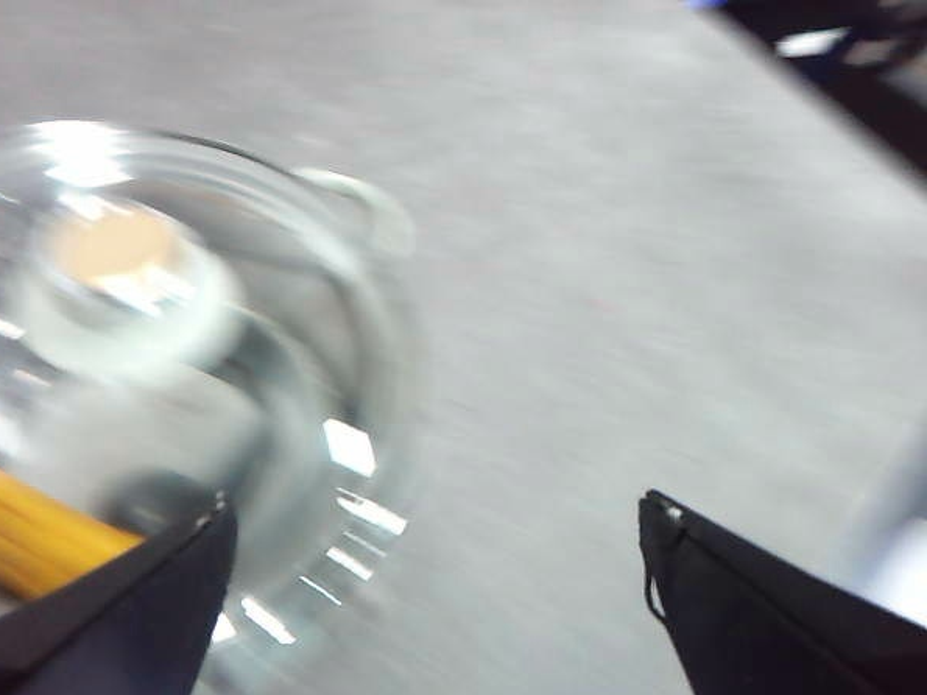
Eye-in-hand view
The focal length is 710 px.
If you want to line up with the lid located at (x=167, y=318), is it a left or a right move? left
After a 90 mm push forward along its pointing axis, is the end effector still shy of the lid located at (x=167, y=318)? Yes
